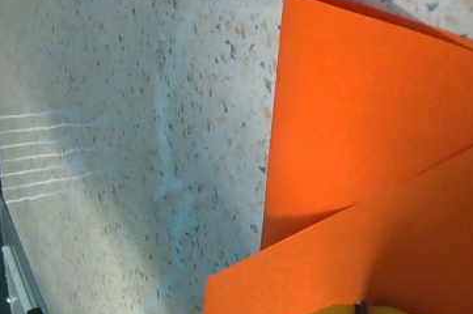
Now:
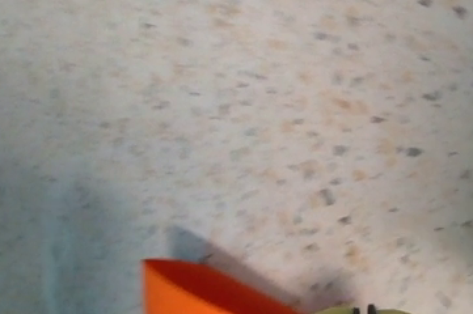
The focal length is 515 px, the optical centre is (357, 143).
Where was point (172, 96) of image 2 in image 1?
out of view
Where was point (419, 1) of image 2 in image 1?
out of view
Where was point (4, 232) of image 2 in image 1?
[103, 32]
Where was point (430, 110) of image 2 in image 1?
out of view
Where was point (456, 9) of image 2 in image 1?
out of view
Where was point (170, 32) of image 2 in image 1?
out of view
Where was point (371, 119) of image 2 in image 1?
out of view
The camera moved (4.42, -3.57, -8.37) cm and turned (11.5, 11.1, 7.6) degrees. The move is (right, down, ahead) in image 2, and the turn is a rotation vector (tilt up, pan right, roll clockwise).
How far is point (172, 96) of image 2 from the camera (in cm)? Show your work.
Same point in image 1: out of view, so can't triangulate
Estimated depth ≈ 16.6 cm
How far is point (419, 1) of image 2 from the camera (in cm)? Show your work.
Same point in image 1: out of view, so can't triangulate
Estimated depth ≈ 10.9 cm
